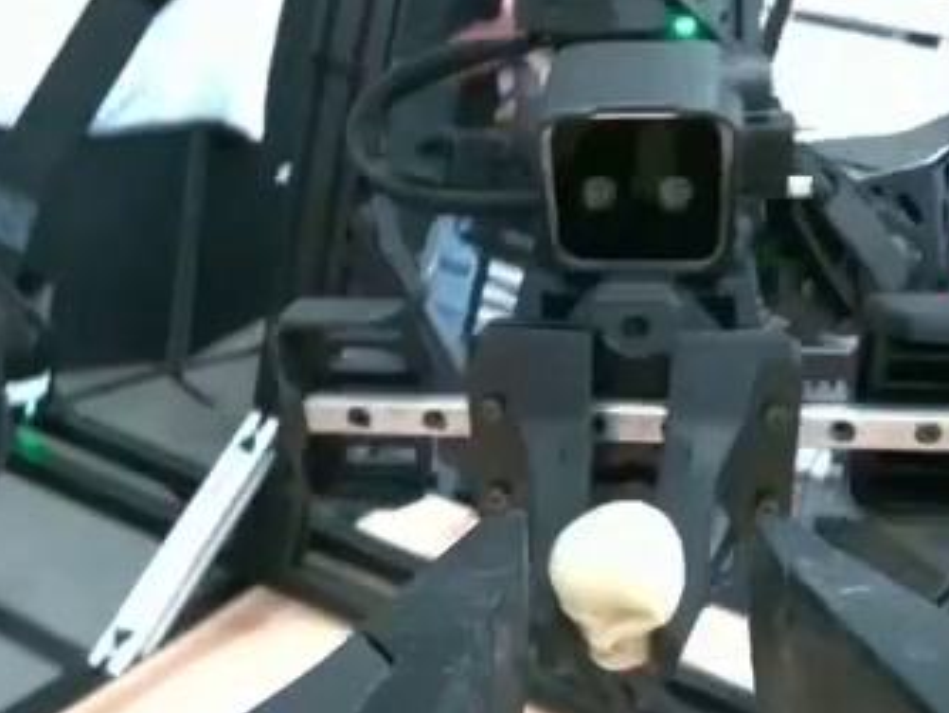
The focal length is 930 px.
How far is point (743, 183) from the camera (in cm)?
21.7
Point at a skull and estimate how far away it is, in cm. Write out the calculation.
Pixel: (615, 558)
Edges: (590, 512), (650, 631)
Size in the image = sqrt((650 - 590)**2 + (631 - 512)**2) = 133 px
Physical size ~ 2.2 cm
Depth = focal length * physical size / size in the image = 930 * 2.2 / 133 = 15.4 cm
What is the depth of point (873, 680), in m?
0.072
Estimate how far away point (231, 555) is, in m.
0.552
